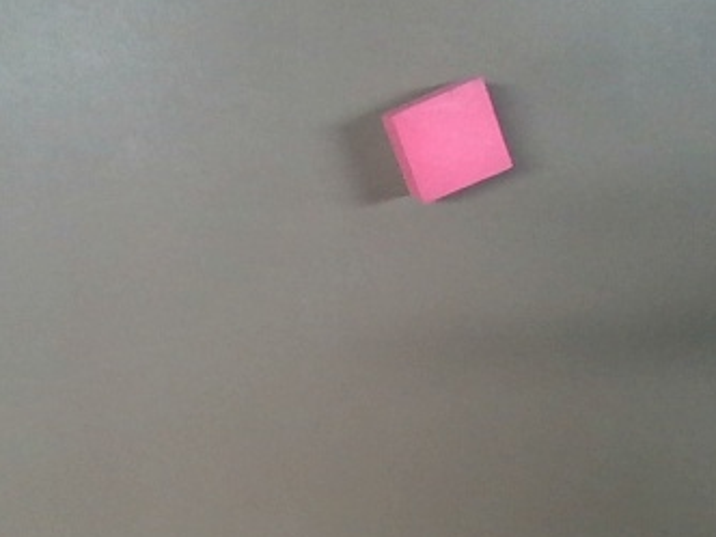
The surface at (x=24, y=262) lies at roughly 58.7 centimeters from the camera.
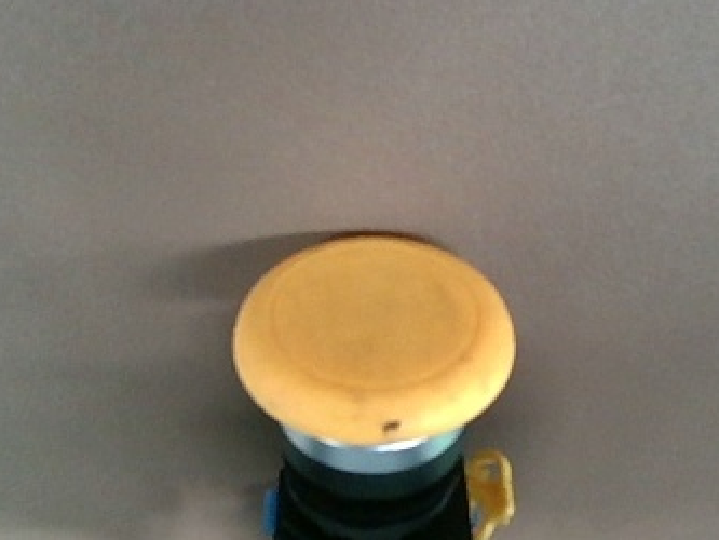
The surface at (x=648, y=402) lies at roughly 14.7 centimeters from the camera.
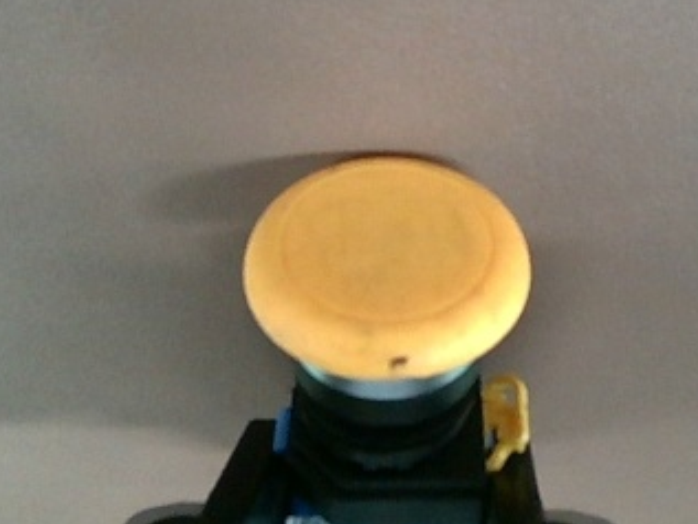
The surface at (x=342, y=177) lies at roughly 11.8 centimeters from the camera.
